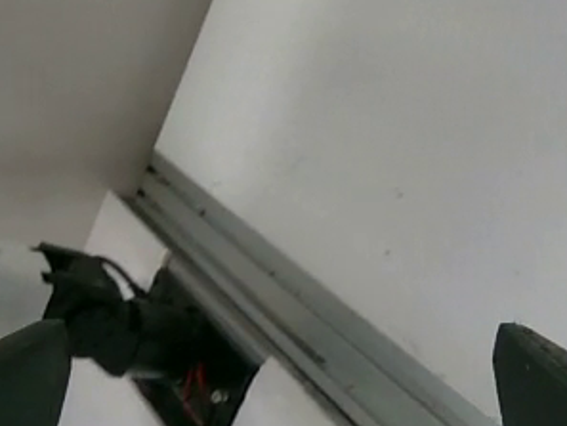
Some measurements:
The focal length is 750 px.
1. Check whether the spot at pixel column 165, row 18 lies at a greater depth than the spot at pixel column 323, row 86.
Yep.
2. Out of the spot at pixel column 417, row 398 and the spot at pixel column 291, row 276, which is closer in?
The spot at pixel column 417, row 398.
3. Please estimate how far the spot at pixel column 417, row 398 lies from the spot at pixel column 165, row 18. No need to be exact.
Approximately 56 centimeters.
4. Could you figure out which of the spot at pixel column 310, row 106 and the spot at pixel column 527, row 136 is farther away?
The spot at pixel column 310, row 106.
